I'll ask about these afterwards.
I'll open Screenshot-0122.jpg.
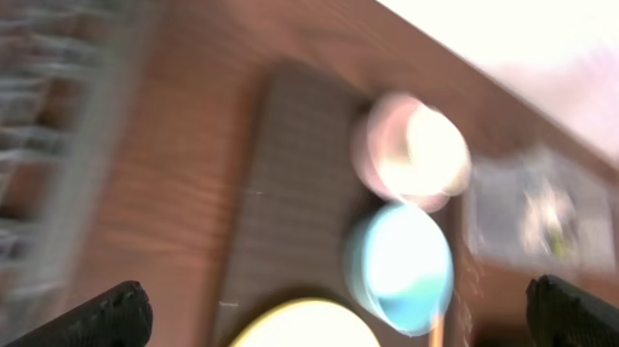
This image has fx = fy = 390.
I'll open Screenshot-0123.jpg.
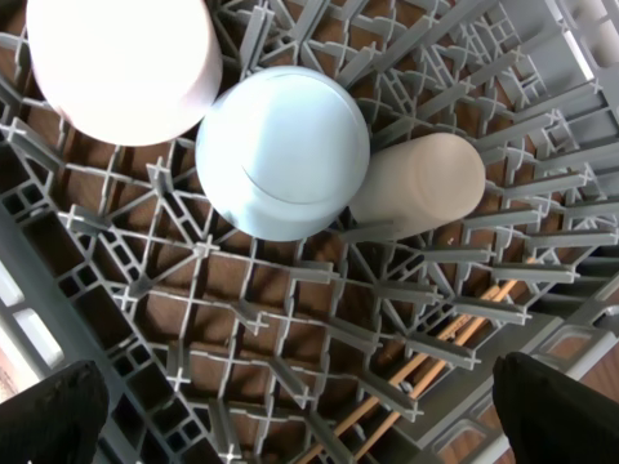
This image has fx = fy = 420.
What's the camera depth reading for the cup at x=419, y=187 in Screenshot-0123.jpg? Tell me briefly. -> 0.268 m from the camera.
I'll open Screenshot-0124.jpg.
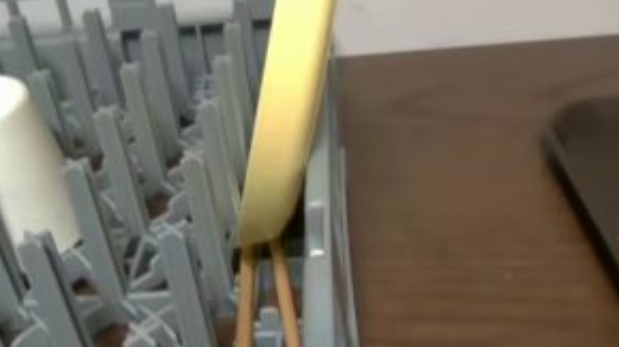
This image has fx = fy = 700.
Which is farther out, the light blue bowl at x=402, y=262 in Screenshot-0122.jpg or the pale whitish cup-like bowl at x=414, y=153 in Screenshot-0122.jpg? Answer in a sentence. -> The light blue bowl is further.
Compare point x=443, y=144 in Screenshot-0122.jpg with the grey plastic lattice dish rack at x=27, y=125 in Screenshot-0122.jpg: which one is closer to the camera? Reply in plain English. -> The grey plastic lattice dish rack at x=27, y=125 in Screenshot-0122.jpg, I think.
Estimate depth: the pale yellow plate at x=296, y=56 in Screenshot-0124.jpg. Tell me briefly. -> 0.251 m, roughly.
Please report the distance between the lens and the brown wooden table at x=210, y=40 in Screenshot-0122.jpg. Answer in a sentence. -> The camera is 0.351 m from the brown wooden table at x=210, y=40 in Screenshot-0122.jpg.
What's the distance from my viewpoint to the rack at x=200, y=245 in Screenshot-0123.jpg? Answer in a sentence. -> I'd estimate 0.309 m.
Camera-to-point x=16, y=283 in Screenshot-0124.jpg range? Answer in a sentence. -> It's about 0.341 m away.
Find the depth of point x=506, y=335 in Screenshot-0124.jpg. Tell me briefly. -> Around 0.321 m.
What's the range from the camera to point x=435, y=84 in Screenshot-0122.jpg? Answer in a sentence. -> It's 0.531 m away.
